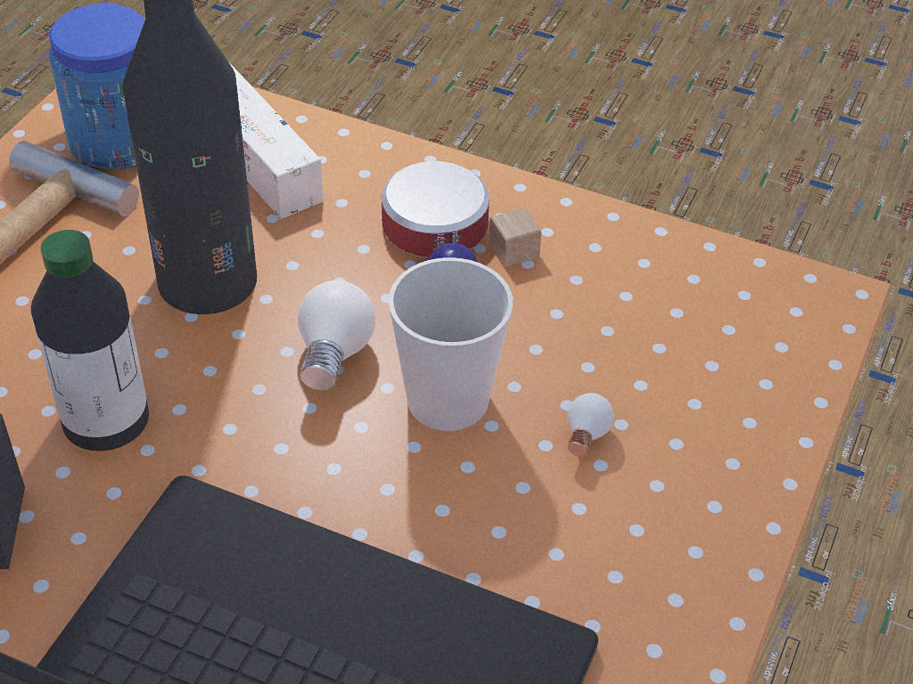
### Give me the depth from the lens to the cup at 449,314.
The depth is 102.2 centimetres.

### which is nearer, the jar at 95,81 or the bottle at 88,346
The nearer one is the bottle.

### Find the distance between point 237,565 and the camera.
About 92.3 centimetres.

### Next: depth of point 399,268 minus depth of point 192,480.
16.2 centimetres behind.

